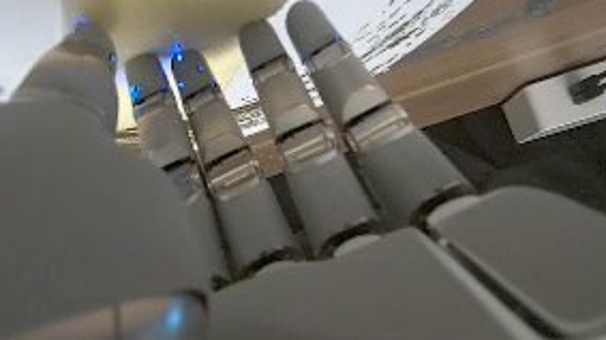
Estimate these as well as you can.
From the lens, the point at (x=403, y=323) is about 63 mm away.
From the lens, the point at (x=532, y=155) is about 579 mm away.
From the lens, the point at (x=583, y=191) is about 573 mm away.
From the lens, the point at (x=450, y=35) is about 313 mm away.
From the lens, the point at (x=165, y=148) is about 115 mm away.
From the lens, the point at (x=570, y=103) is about 518 mm away.
